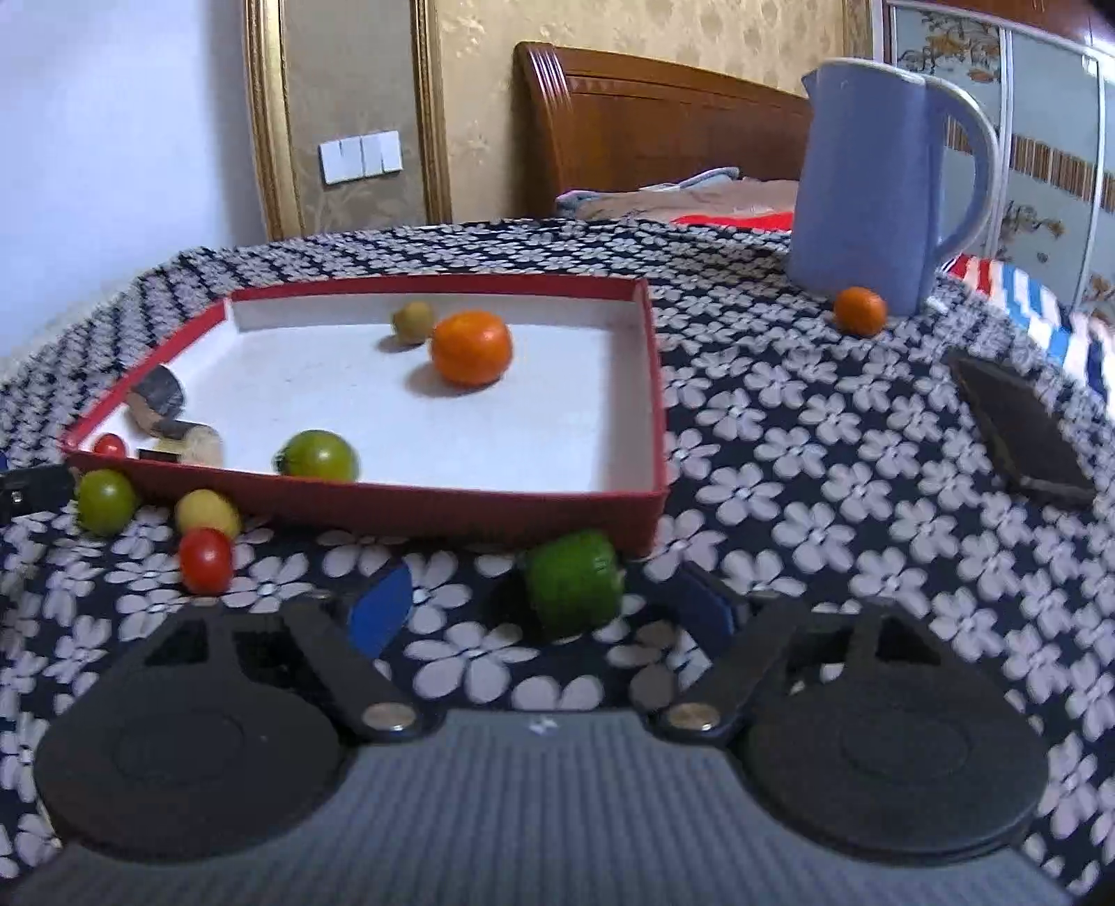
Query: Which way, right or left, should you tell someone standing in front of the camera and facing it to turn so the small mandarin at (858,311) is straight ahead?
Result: Left
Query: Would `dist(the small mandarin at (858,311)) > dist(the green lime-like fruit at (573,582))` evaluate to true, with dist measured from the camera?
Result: Yes
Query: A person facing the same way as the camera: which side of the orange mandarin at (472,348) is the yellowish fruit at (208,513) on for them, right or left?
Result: Left
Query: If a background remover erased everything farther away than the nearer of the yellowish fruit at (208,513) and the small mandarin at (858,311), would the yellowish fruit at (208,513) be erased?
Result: No
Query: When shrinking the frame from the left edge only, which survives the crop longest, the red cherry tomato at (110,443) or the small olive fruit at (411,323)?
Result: The small olive fruit
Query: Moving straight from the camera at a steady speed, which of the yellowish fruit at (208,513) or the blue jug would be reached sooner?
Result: The yellowish fruit
